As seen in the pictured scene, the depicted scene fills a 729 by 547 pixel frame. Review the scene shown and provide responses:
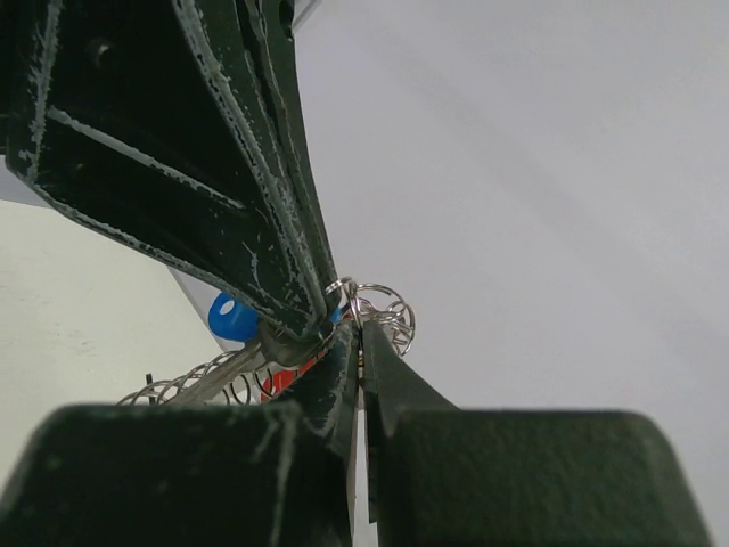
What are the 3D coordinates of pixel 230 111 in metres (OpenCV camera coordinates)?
(-0.030, -0.036, 0.097)

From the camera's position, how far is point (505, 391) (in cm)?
60.7

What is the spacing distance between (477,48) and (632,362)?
0.484 m

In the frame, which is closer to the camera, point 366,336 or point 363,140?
point 366,336

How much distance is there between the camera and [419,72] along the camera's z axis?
2.219 feet

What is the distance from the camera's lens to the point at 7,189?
26.15 inches

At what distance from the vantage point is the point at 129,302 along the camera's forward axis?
669 millimetres

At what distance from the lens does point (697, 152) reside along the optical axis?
541 mm

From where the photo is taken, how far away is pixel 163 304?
2.377 ft

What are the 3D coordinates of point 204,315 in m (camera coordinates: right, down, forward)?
(-0.290, 0.069, 0.794)

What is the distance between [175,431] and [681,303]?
0.646 meters

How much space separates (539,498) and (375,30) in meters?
0.792

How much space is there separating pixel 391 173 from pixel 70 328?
488 mm

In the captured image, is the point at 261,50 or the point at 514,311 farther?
the point at 514,311

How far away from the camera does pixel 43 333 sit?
1.706 ft

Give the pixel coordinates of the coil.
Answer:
[171,391]

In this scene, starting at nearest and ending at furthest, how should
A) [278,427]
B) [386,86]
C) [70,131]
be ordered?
[278,427] → [70,131] → [386,86]

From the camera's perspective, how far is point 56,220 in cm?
67.5
